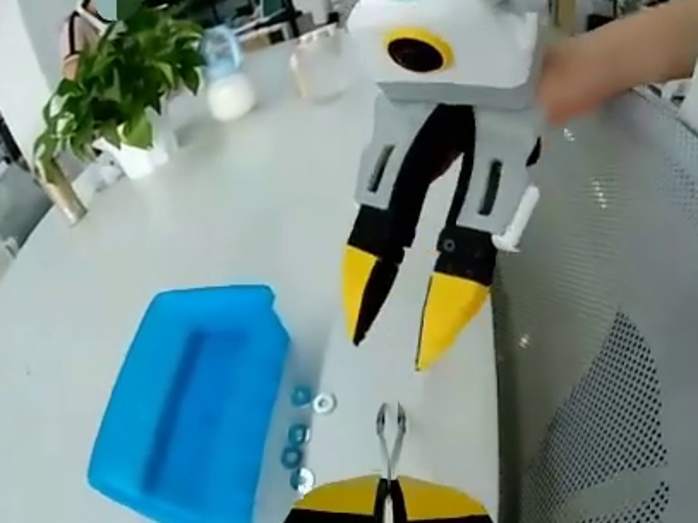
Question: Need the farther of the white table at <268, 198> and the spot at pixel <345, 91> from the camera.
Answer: spot at pixel <345, 91>

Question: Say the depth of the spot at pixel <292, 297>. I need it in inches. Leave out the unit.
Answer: 12.5

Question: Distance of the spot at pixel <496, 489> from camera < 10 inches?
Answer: Yes.

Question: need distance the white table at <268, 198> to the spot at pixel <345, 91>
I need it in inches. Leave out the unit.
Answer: 14.0

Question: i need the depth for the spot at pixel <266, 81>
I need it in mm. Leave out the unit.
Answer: 910

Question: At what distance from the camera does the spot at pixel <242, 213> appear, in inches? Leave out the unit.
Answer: 17.1

